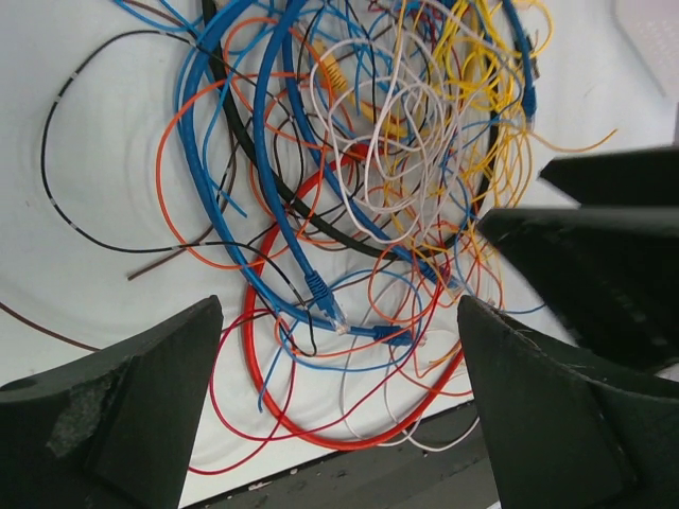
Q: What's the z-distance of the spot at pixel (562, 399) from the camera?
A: 7.9 cm
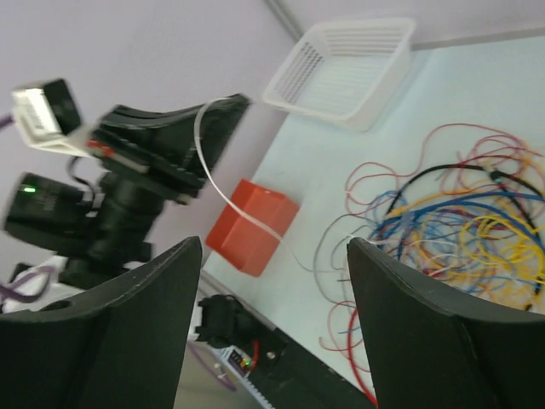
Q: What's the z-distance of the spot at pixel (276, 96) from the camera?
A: 91.6 cm
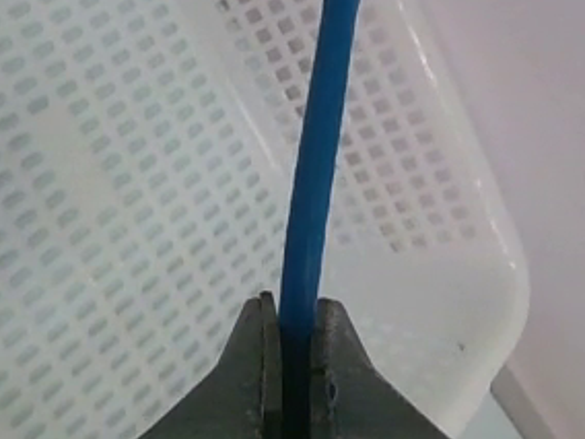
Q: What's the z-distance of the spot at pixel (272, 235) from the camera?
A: 41.2 cm
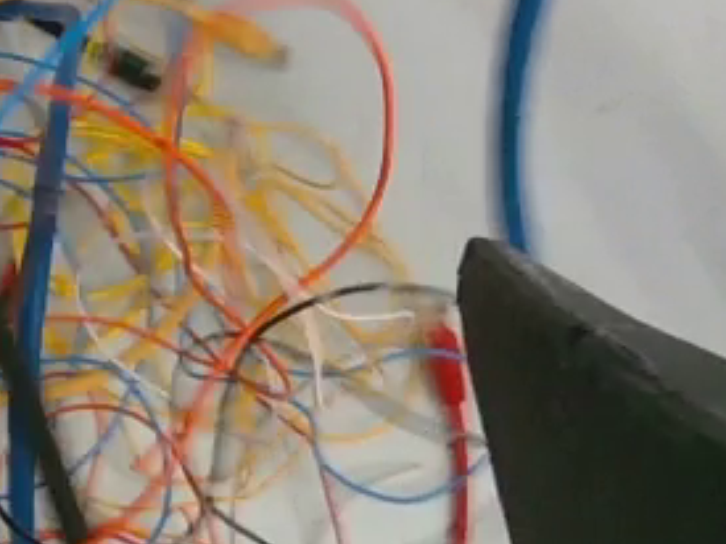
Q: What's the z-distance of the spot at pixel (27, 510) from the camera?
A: 35.5 cm
